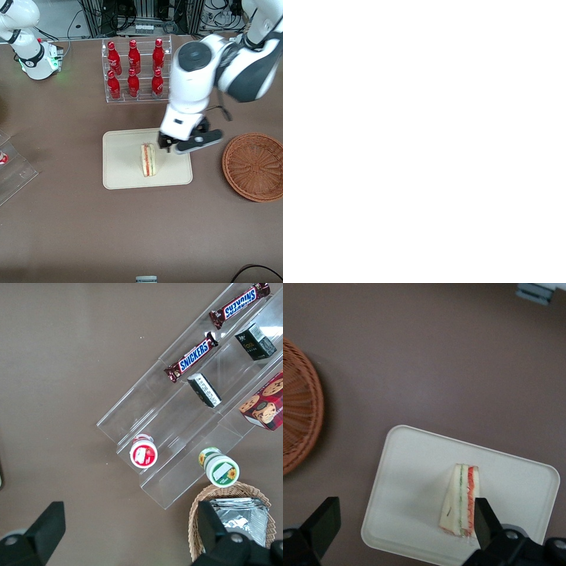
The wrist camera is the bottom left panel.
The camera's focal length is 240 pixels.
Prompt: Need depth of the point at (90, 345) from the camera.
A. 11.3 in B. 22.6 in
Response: B.

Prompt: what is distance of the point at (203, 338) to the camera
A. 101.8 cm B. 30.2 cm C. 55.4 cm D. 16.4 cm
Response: C.

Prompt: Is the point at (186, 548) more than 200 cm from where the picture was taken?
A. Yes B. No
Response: B.

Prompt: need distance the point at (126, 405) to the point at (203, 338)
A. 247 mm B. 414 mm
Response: A.

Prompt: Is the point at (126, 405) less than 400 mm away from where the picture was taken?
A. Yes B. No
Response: B.

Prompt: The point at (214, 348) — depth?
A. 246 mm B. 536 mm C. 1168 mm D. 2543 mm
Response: B.

